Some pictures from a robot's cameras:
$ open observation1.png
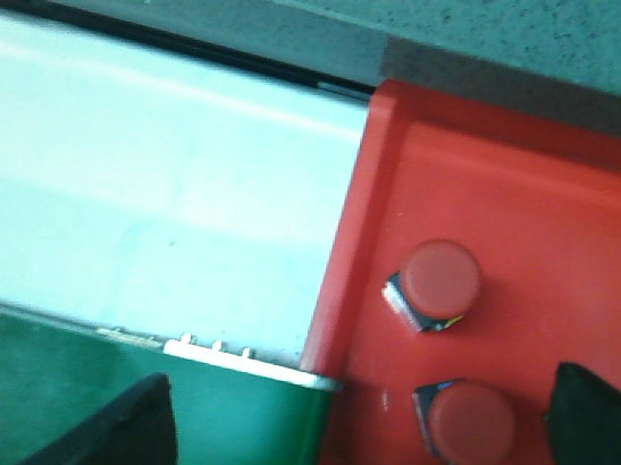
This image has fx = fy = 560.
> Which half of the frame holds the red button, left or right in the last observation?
right
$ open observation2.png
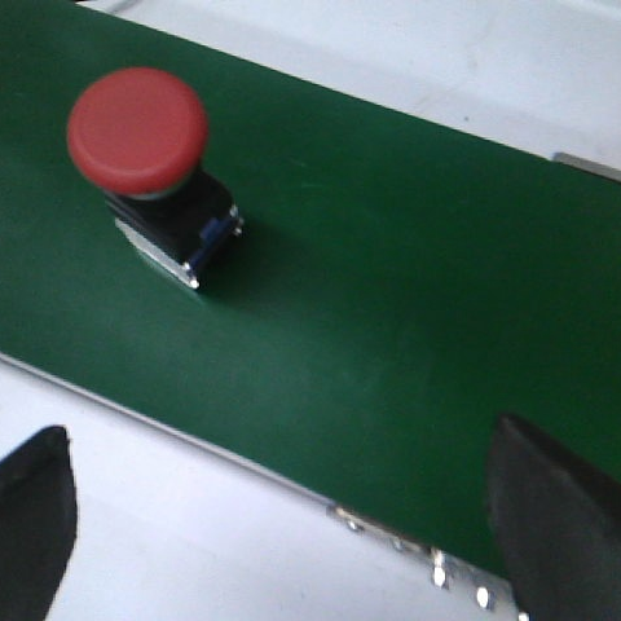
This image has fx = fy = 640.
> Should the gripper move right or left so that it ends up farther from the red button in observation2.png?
right
